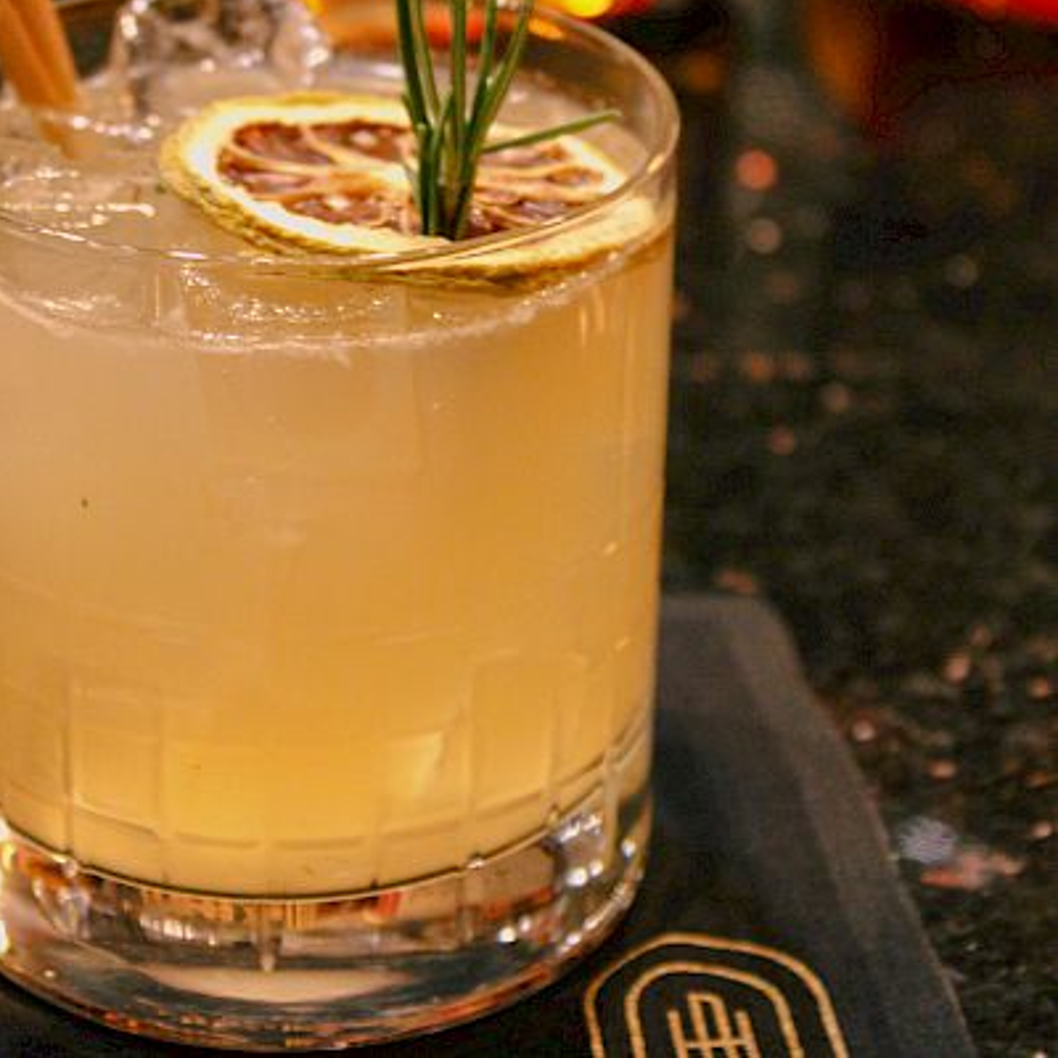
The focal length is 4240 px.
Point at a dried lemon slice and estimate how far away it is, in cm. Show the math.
Position in the image: (368, 183)
Endpoints: (162, 152), (649, 220)
Size in pixels = √((649 − 162)² + (220 − 152)²) = 492 px
Actual size ≈ 5.3 cm
Distance from the camera = focal length × actual size / size in pixels = 4240 × 5.3 / 492 = 45.7 cm
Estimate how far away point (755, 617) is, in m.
0.550
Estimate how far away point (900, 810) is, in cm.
51.7
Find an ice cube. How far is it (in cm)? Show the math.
Position in the image: (212, 46)
Endpoints: (112, 56), (324, 33)
Size in pixels = √((324 − 112)² + (56 − 33)²) = 213 px
Actual size ≈ 2.5 cm
Distance from the camera = focal length × actual size / size in pixels = 4240 × 2.5 / 213 = 49.8 cm
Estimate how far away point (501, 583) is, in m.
0.452
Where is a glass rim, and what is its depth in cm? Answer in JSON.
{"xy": [294, 255], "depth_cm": 43.7}
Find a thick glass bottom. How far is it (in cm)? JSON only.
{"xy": [289, 940], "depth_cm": 45.9}
